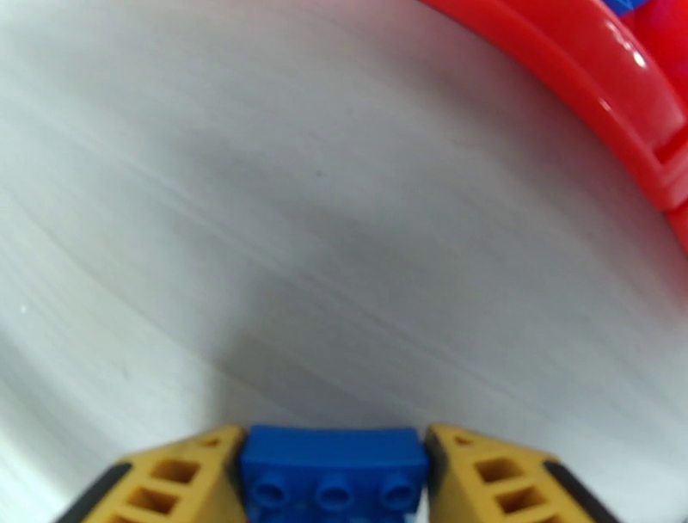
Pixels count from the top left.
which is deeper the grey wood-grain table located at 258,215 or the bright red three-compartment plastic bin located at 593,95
grey wood-grain table
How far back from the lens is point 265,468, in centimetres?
7.3
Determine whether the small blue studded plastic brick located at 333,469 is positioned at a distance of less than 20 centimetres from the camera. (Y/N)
Y
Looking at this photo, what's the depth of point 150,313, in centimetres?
9.2
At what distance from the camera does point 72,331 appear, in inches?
3.6
